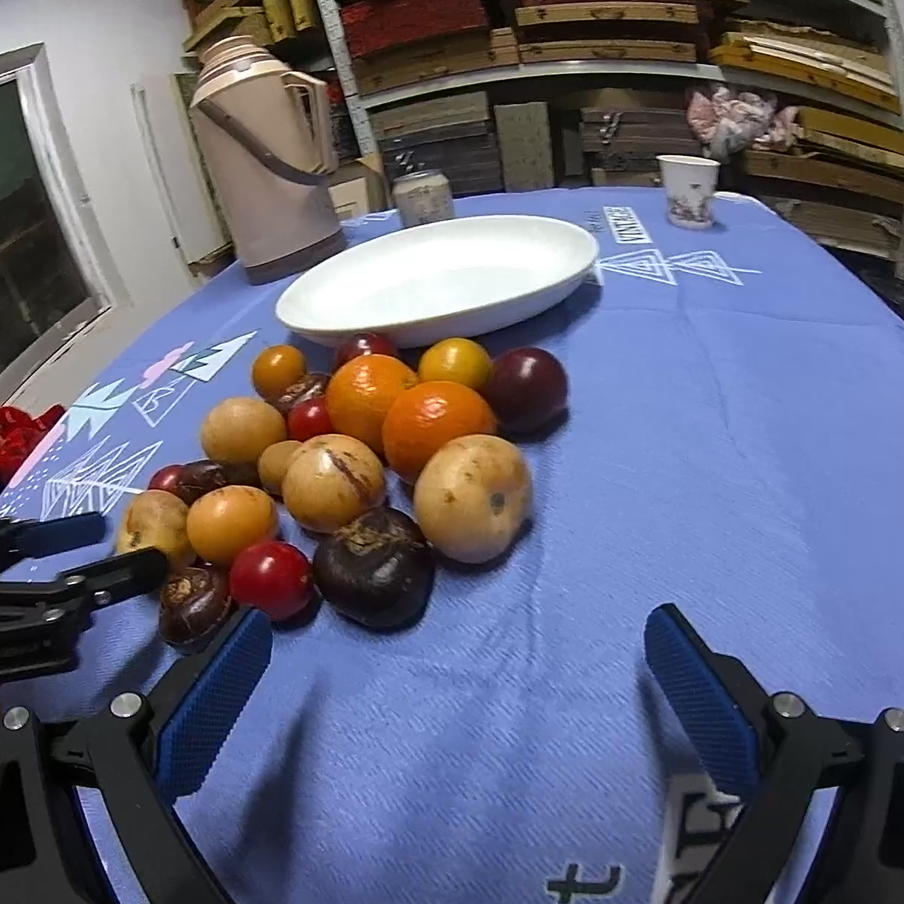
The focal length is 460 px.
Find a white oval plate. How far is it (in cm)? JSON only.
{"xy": [427, 284], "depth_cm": 36.7}
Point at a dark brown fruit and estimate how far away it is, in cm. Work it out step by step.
Position in the image: (374, 568)
Opposite edges: (331, 603), (427, 543)
Span in the image = √((427 − 331)² + (603 − 543)²) = 113 px
Actual span ≈ 4.0 cm
Depth = focal length × actual span / span in the image = 460 × 4.0 / 113 = 16.3 cm
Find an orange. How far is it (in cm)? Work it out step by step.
Position in the image: (440, 411)
Opposite edges: (385, 452), (479, 394)
Span in the image = √((479 − 385)² + (452 − 394)²) = 110 px
Actual span ≈ 4.3 cm
Depth = focal length × actual span / span in the image = 460 × 4.3 / 110 = 18.0 cm
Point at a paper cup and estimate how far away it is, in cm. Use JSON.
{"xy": [690, 178], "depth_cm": 36.7}
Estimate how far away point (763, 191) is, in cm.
91.1
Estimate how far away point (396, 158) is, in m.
1.239
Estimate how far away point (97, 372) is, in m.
1.089
